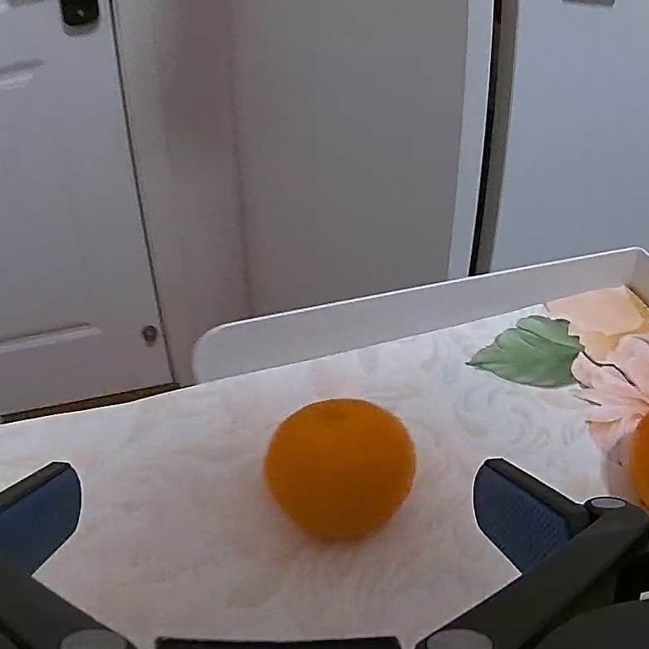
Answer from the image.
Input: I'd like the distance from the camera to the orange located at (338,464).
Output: 22.1 cm
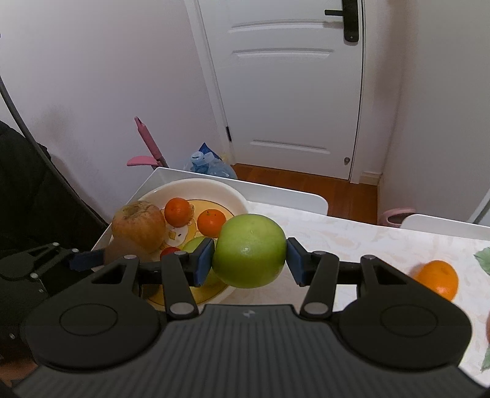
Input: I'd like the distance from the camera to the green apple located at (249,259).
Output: 11.5 cm
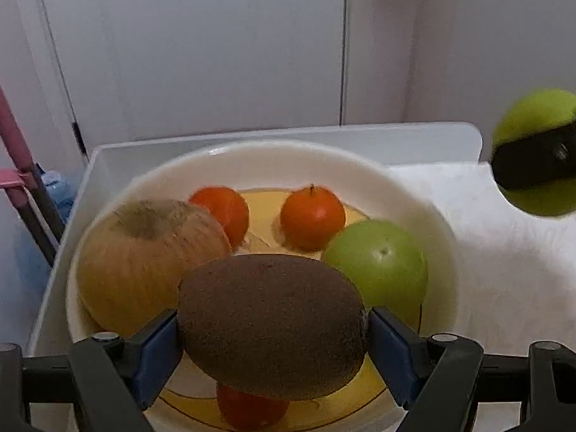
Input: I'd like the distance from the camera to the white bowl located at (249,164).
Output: 30.3 cm
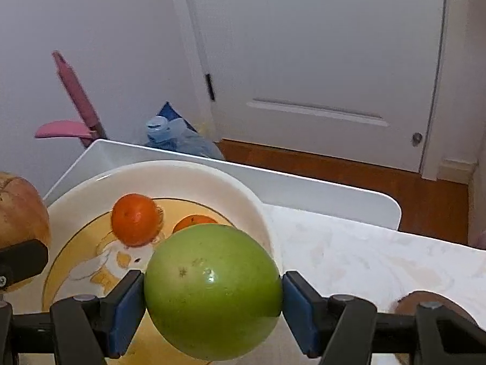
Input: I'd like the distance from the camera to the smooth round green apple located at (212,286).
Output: 11.7 cm
